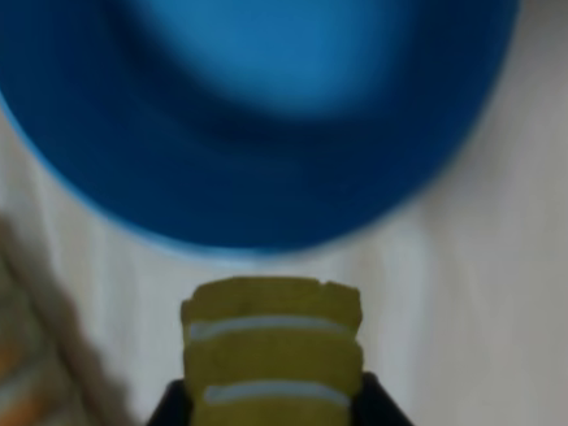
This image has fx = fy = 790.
If I drew a straight line from the spot at (225, 4) to the spot at (224, 360), how long would it be (cm)?
13.9
Work out how far the spot at (532, 194) is from the camera's viewpoint. Use cm.
22.5
What distance separates the spot at (354, 313) from the camera (cm)?
10.8
Tell me if the spot at (225, 4) is beyond 10 cm from the camera. Answer yes or no.
Yes.
Determine the distance from the spot at (21, 216) to the spot at (159, 3). Use cm.
7.8
